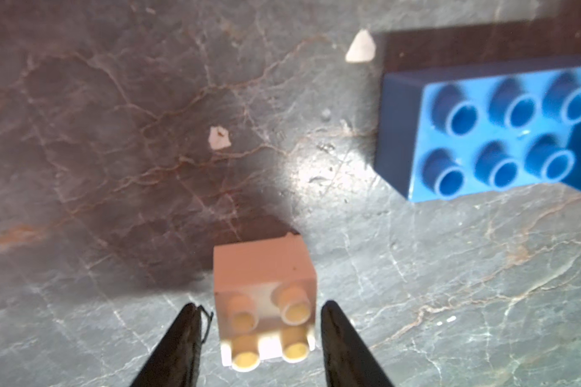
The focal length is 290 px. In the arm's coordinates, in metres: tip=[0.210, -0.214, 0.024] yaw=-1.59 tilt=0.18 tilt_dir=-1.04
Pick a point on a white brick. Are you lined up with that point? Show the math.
White brick: pixel (263, 290)
Going straight down, the gripper lands at: (260, 317)
Offset right in the picture ≈ 0.000 m
Offset up in the picture ≈ 0.015 m
Picture right, in the arm's axes = (cos(yaw), sin(yaw)) = (cos(-1.59), sin(-1.59)) = (-0.019, -1.000)
Picture up, in the arm's axes = (-sin(yaw), cos(yaw)) = (1.000, -0.019)
Move = offset right · picture right + offset up · picture up = 0.000 · (-0.019, -1.000) + 0.015 · (1.000, -0.019) = (0.015, 0.000) m
New position = tip + move = (0.210, -0.214) + (0.015, 0.000) = (0.225, -0.214) m
Distance to move = √(0.015² + 0.000²) = 0.015 m
Lined up (within 0.02 m)? 0.015 < 0.02, so yes
